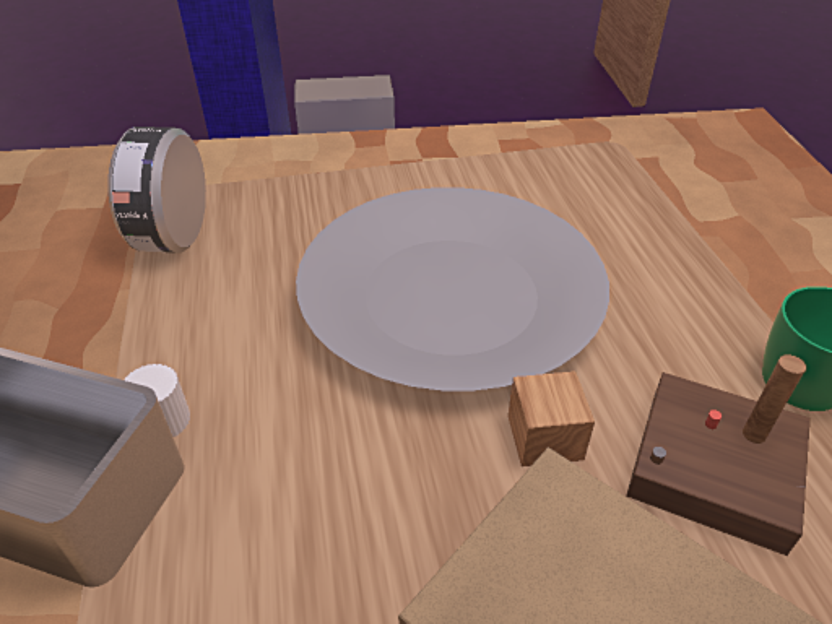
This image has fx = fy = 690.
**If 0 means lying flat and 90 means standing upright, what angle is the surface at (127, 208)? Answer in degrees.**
73

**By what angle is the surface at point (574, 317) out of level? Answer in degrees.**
25

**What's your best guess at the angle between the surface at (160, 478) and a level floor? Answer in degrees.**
90

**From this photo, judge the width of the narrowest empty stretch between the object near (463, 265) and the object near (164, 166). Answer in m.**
0.088

